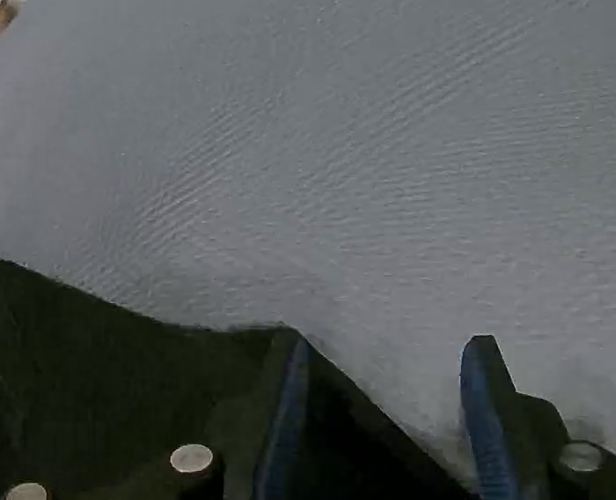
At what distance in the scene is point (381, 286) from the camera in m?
0.197

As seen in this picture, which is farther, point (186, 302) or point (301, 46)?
point (301, 46)

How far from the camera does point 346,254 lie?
0.685 ft

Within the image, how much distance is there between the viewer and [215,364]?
187 mm

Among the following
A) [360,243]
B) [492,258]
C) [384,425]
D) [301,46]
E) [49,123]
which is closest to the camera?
[384,425]

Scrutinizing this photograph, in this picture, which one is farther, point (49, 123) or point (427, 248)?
point (49, 123)

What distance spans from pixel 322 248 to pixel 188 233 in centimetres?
6.6

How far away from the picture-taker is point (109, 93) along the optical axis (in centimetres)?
32.1

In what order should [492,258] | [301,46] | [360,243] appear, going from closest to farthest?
1. [492,258]
2. [360,243]
3. [301,46]

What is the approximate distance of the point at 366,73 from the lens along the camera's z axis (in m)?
0.247

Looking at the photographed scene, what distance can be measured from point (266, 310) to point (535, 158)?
0.381ft

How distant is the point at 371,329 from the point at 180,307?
3.25 inches

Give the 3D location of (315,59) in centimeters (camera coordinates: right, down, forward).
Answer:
(0.2, -9.3, 26.5)

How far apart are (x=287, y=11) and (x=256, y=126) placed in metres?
0.083

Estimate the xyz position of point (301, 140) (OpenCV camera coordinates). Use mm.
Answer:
(-3, -48, 243)

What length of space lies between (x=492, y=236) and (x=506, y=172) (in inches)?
1.08

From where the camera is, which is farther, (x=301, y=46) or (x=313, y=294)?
(x=301, y=46)

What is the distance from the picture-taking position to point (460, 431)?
164 millimetres

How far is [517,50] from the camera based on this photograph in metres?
0.222

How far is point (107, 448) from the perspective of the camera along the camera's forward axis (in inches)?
7.15

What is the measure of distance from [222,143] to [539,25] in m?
0.158

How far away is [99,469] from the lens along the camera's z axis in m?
0.178

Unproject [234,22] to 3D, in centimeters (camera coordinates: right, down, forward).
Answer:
(-4.6, -13.1, 30.7)
